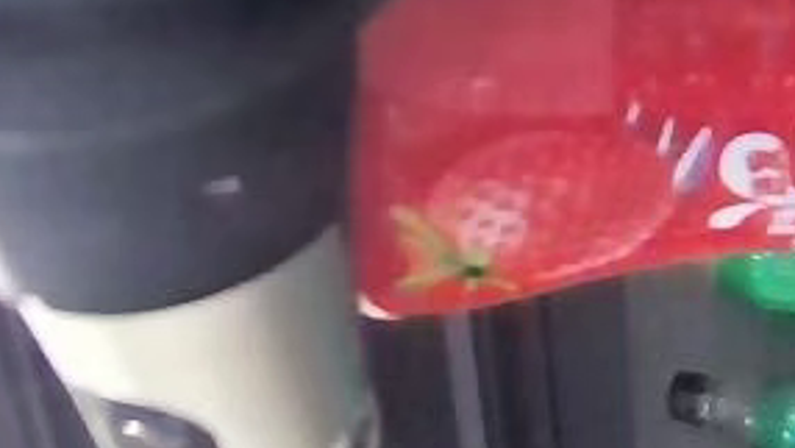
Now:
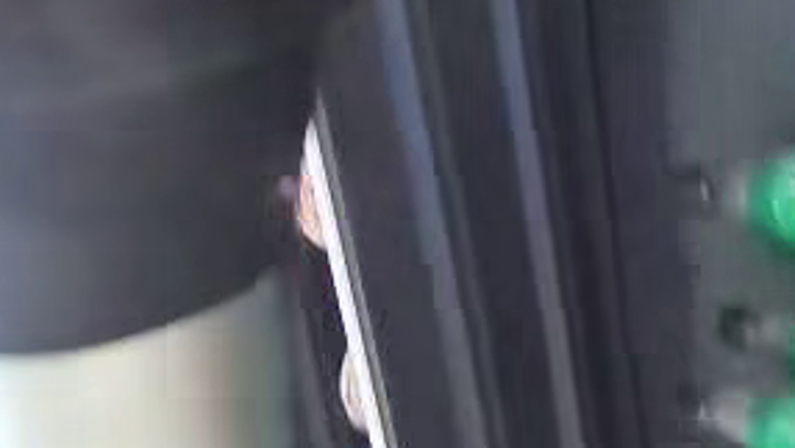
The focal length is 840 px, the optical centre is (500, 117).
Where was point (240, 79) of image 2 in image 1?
on the gripper
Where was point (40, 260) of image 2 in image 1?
moved
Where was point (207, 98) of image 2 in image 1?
on the gripper
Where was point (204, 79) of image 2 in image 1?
on the gripper
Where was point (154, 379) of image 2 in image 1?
on the gripper
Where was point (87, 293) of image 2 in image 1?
on the gripper
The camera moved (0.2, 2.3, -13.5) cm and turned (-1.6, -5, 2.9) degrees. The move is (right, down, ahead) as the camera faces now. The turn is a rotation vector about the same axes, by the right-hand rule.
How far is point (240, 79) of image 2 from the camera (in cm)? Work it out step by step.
Same point in image 1: it moves with the camera, so can't triangulate
Depth ≈ 6.5 cm
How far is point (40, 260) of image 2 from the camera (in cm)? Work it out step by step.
Same point in image 1: it moved, so can't triangulate
Depth ≈ 6.5 cm
